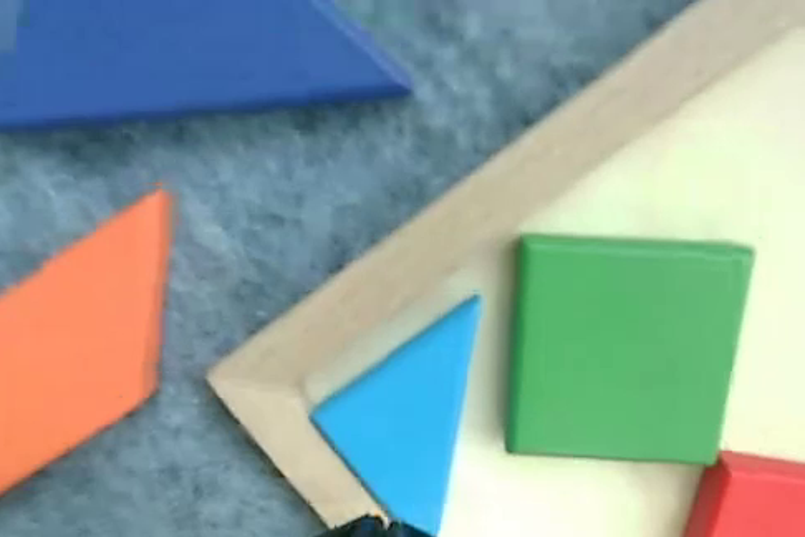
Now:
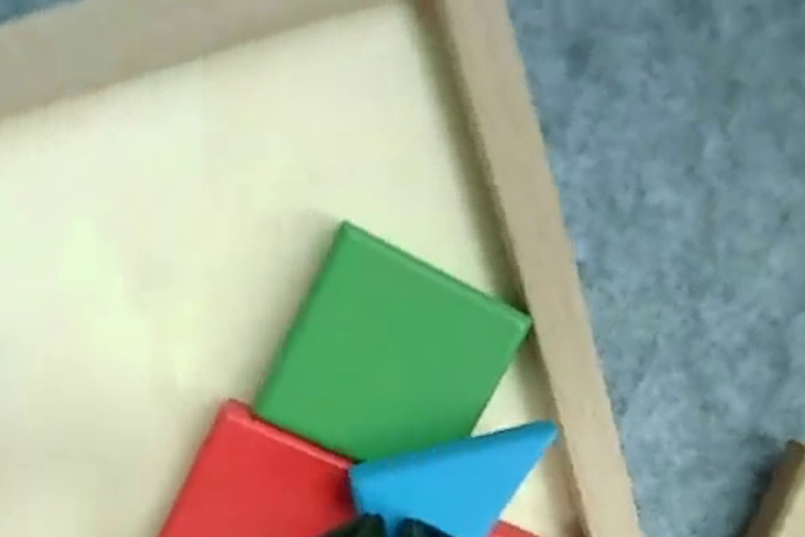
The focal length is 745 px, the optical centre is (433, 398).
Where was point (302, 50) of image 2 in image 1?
[718, 110]
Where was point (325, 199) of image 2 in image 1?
[763, 248]
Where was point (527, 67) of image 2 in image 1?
out of view
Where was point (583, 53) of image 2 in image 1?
out of view
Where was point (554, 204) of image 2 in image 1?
out of view
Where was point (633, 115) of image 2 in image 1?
out of view
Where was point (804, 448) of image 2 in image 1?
out of view
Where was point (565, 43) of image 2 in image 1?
out of view
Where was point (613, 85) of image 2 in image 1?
out of view
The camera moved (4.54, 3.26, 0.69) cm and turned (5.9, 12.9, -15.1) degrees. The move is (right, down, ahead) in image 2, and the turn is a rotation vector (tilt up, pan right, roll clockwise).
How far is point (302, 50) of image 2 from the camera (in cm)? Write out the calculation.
Same point in image 1: (718, 110)
Lens distortion: small
With the camera's turn undone = (718, 110) rotated by (-5.9, -12.9, 15.1) degrees = (583, 265)
Parallax in x = 583 − 302 = 281 px
Pixels from centre = 583 − 433 = 150 px
Depth = (focal length × move right − pixels from centre × move ahead) ÷ parallax = (745 × 4.54 − 150 × 0.69) ÷ 281 = (3382.3 − 103.5) ÷ 281 = 3278.8 ÷ 281 = 11.7 cm
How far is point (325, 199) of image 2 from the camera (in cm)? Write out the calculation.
Same point in image 1: (763, 248)
Lens distortion: small
With the camera's turn undone = (763, 248) rotated by (-5.9, -12.9, 15.1) degrees = (592, 396)
Parallax in x = 592 − 325 = 267 px
Pixels from centre = 592 − 433 = 159 px
Depth = (focal length × move right − pixels from centre × move ahead) ÷ parallax = (745 × 4.54 − 159 × 0.69) ÷ 267 = (3382.3 − 109.71) ÷ 267 = 3272.59 ÷ 267 = 12.3 cm
